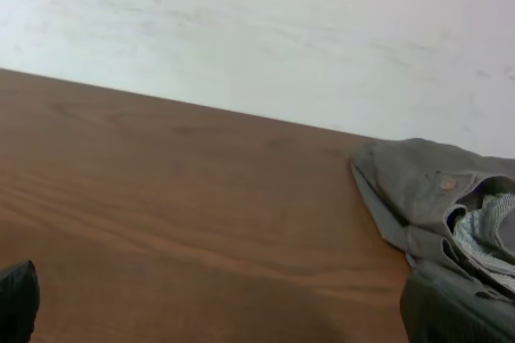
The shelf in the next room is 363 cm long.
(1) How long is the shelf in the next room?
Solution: 363 cm
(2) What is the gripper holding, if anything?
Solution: Nothing
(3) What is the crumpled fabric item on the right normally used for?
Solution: Wearing as clothing
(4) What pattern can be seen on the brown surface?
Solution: It has a wood grain pattern of darker and lighter streaks.
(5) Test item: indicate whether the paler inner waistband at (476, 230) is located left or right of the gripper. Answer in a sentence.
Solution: To bring the tool in line with the paler inner waistband at (476, 230), nudge it right.
